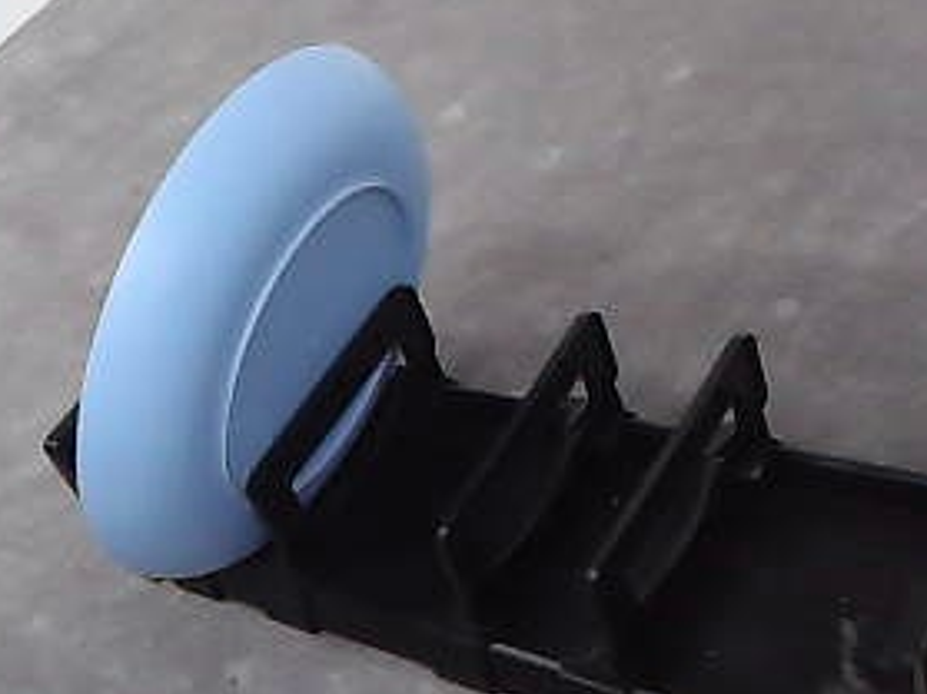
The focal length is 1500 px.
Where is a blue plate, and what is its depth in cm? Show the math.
Position in the image: (284, 224)
Edge pixels: (104, 542), (384, 75)
Size in the image = sqrt((384 - 104)^2 + (542 - 75)^2) = 545 px
True size: about 18.2 cm
Depth = focal length * true size / size in the image = 1500 * 18.2 / 545 = 50.1 cm
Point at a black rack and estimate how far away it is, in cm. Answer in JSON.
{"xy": [666, 582], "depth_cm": 47.8}
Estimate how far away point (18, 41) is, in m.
1.058
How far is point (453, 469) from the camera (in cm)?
57.1
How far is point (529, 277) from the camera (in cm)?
65.4
